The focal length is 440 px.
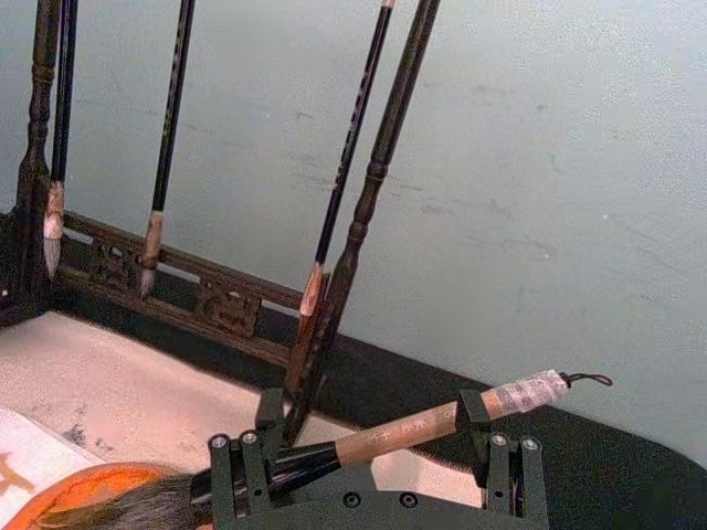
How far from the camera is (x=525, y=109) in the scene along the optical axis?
402 millimetres

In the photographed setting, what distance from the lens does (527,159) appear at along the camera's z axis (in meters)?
0.413

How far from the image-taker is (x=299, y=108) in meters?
0.447

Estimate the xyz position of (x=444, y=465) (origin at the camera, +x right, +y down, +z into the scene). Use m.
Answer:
(0.072, 0.155, 0.334)

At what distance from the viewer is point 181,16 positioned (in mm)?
262

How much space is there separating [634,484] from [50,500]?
17.13 inches

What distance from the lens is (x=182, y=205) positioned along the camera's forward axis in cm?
50.6

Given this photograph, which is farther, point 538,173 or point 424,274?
point 424,274

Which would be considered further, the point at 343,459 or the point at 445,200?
the point at 445,200

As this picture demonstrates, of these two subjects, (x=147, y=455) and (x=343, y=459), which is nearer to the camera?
(x=343, y=459)

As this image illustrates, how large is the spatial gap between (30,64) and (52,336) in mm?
349

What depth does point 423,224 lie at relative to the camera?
0.451m

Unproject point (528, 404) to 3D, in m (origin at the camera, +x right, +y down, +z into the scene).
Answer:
(0.084, 0.066, 0.205)

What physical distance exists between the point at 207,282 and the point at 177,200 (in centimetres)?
23.0

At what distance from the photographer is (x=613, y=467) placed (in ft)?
1.279

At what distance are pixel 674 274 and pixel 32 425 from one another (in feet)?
1.749

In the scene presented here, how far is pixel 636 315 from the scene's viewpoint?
428mm
